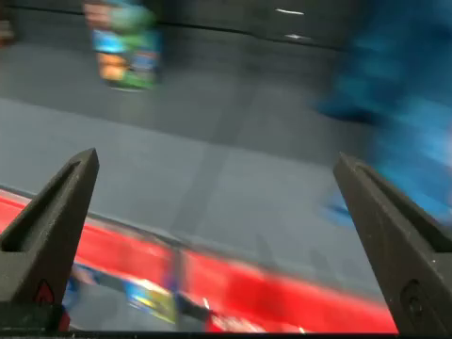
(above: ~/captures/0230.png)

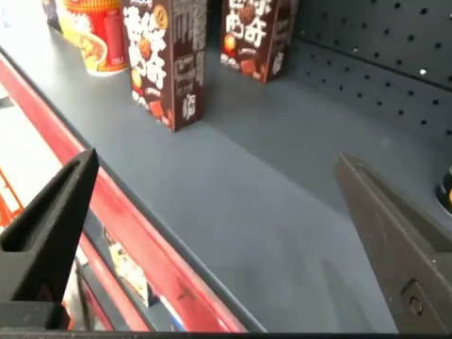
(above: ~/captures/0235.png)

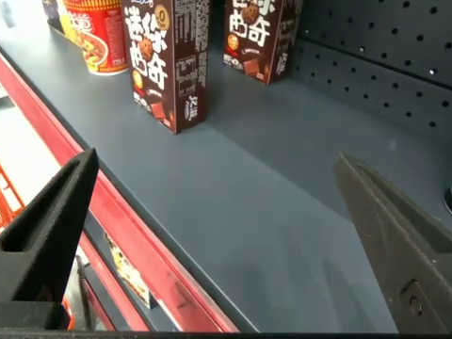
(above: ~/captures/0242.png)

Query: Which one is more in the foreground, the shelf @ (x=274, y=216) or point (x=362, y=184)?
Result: Point (x=362, y=184)
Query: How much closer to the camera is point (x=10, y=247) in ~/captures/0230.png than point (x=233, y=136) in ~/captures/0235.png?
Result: 10.8 inches
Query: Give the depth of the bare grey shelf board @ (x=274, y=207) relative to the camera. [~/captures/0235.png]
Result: 11.1 inches
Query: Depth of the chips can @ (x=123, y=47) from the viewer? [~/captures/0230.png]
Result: 13.8 inches
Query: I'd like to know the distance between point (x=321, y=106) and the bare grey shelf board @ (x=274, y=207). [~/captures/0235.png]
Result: 7.0 inches
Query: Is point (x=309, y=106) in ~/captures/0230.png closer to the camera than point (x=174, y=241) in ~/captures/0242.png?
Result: No
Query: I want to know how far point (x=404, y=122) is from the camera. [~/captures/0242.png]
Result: 14.6 inches
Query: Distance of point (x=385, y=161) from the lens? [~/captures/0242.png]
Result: 12.9 inches
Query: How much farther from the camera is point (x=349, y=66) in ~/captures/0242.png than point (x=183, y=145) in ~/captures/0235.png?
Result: 2.1 inches
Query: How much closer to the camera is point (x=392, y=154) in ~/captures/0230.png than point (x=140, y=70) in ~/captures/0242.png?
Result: 3.2 inches
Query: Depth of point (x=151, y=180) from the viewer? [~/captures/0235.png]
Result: 11.7 inches
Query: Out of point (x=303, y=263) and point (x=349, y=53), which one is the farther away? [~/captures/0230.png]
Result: Point (x=349, y=53)
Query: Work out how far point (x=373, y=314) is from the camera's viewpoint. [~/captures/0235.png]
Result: 8.7 inches
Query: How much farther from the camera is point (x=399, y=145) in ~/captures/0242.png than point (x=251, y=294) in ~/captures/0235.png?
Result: 4.7 inches
